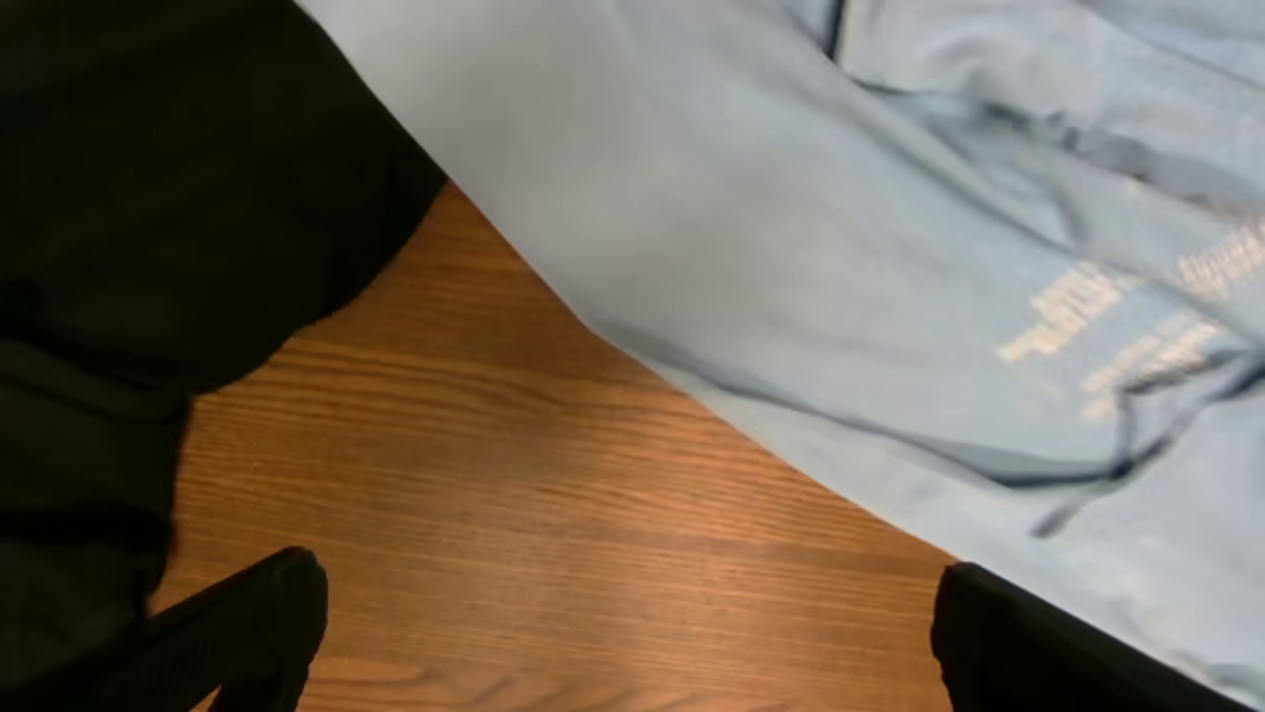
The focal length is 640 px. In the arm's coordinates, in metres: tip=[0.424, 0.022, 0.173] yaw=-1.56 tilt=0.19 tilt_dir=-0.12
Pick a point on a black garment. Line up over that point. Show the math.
Black garment: at (222, 184)
Going straight down, the gripper lands at: (622, 322)
Gap right in the picture ≈ -0.141 m
Gap up in the picture ≈ 0.055 m
Picture right, in the arm's axes = (cos(yaw), sin(yaw)) = (cos(-1.56), sin(-1.56)) = (0.011, -1.000)
Picture up, in the arm's axes = (-sin(yaw), cos(yaw)) = (1.000, 0.011)
Move = gap right × picture right + gap up × picture up = -0.141 × (0.011, -1.000) + 0.055 × (1.000, 0.011) = (0.053, 0.142) m
New position = tip + move = (0.424, 0.022) + (0.053, 0.142) = (0.477, 0.164) m
Distance to move = √(0.053² + 0.142²) = 0.152 m
Lined up to begin with (within 0.02 m)? 0.152 ≥ 0.02, so no
